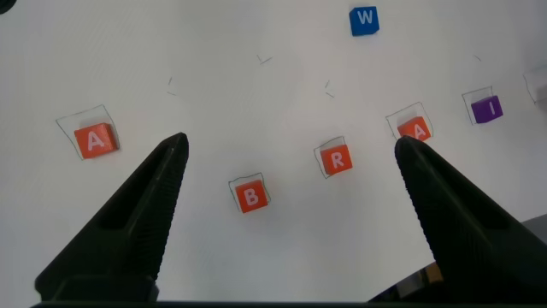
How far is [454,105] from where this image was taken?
0.38 metres

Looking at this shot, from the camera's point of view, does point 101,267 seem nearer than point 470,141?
Yes

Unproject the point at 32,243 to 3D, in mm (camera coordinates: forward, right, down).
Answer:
(279, -241, 92)

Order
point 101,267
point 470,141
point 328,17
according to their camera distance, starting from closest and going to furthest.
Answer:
point 101,267, point 328,17, point 470,141

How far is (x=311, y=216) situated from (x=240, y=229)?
87 millimetres

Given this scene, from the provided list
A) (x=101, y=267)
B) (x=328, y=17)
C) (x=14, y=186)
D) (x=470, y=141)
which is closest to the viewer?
(x=101, y=267)

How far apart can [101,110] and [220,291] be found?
0.24 metres

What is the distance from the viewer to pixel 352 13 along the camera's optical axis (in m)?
0.34

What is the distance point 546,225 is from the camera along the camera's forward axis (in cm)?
41.1

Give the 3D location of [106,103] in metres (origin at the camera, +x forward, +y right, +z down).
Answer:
(0.292, -0.173, -0.052)

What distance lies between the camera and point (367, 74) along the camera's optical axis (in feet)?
1.15

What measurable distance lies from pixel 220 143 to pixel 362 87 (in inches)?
7.55

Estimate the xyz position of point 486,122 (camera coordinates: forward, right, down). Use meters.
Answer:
(0.386, 0.308, -0.043)

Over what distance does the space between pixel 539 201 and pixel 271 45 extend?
1.474 ft

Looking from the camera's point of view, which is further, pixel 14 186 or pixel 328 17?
pixel 328 17

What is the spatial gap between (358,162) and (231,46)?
0.684ft

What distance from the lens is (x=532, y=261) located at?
68 mm

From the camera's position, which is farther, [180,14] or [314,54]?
[314,54]

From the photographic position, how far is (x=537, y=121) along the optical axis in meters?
0.40

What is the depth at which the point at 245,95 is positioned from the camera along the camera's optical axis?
1.051ft

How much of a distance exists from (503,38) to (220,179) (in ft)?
1.46

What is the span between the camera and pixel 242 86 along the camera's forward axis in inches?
12.58

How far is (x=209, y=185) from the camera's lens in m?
0.31
